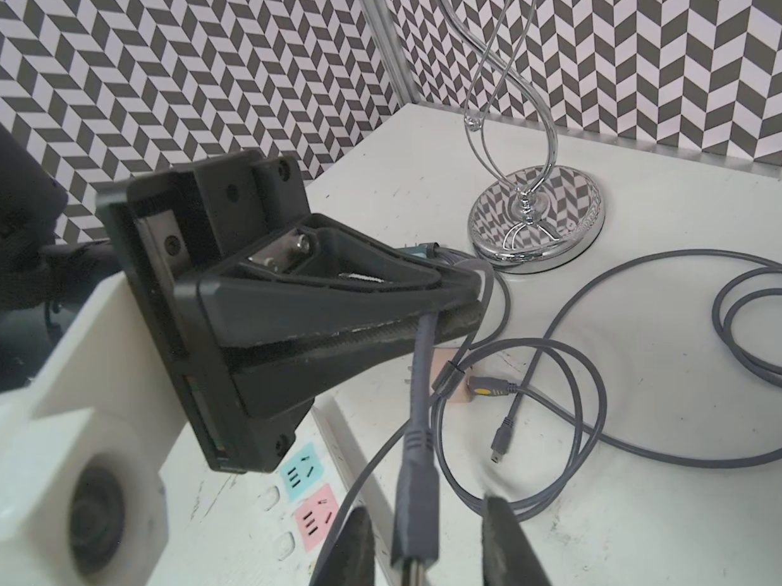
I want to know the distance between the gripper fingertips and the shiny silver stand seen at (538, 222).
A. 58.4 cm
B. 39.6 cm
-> B
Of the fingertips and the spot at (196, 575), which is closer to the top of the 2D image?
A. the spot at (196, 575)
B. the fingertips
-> B
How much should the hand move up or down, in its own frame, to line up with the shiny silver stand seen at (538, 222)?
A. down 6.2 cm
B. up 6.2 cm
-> A
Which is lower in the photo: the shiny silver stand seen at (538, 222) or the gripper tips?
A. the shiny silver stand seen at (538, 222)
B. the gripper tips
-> B
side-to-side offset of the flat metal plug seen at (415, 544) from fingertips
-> right 0.4 cm
